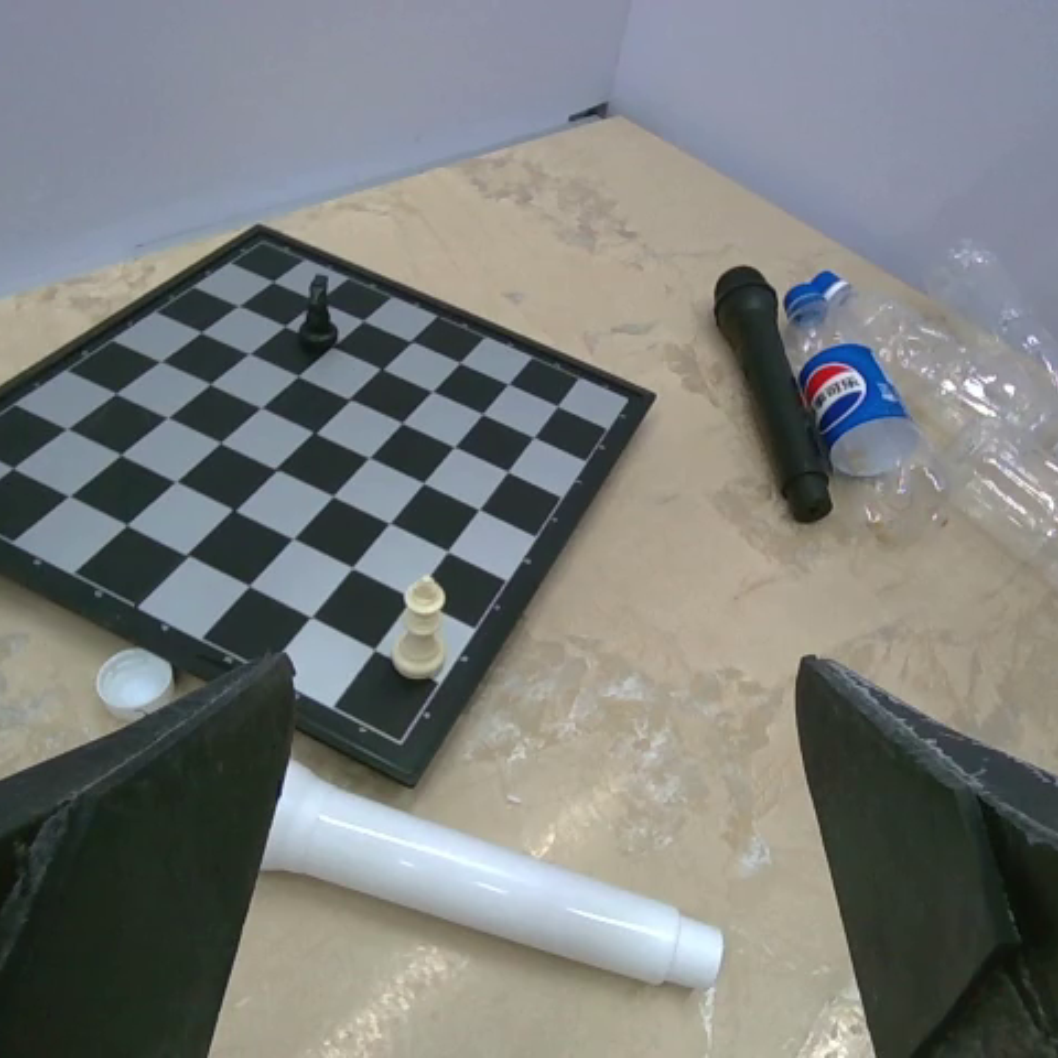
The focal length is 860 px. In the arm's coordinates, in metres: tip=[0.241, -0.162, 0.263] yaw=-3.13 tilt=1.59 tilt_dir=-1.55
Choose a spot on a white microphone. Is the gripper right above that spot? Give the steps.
White microphone: pixel (333, 836)
Spot straight below the gripper: (451, 1033)
Gap right in the image ≈ -0.053 m
Gap up in the image ≈ 0.059 m
Image right, in the arm's axes = (cos(yaw), sin(yaw)) = (cos(-3.13), sin(-3.13)) = (-1.000, -0.012)
Image up, in the arm's axes = (-sin(yaw), cos(yaw)) = (0.012, -1.000)
Move = gap right · image right + gap up · image up = -0.053 · (-1.000, -0.012) + 0.059 · (0.012, -1.000) = (0.054, -0.058) m
New position = tip + move = (0.241, -0.162) + (0.054, -0.058) = (0.295, -0.220) m
Length of the move = √(0.054² + (-0.058)²) = 0.079 m
Lined up (within 0.02 m)? 0.079 ≥ 0.02, so no
